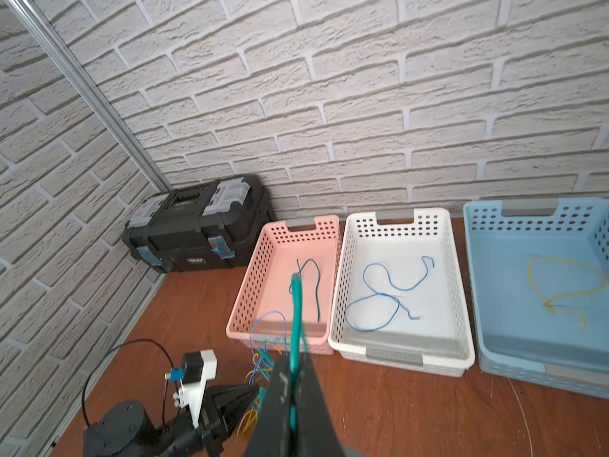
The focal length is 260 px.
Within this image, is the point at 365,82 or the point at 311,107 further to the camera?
the point at 311,107

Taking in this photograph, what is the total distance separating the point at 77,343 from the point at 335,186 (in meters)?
0.773

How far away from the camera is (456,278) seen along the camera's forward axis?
1.461 feet

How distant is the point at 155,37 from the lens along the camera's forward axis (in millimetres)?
549

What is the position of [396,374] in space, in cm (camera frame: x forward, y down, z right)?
(44.7, 23.2, 15.6)

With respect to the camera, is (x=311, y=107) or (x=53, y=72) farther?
(x=53, y=72)

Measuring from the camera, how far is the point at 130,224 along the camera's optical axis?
2.395ft

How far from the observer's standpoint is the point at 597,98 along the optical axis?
0.431 meters

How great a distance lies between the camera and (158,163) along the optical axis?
0.829 meters

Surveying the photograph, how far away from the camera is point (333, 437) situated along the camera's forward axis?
0.204 feet

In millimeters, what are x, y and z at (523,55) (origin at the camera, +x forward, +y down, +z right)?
(417, -259, 350)

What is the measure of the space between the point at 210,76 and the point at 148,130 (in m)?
0.304

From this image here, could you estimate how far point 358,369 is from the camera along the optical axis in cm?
46.9

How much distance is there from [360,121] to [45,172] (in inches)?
29.99

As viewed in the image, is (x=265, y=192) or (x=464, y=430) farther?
(x=265, y=192)

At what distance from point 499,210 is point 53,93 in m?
1.066

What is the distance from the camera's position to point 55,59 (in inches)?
24.58
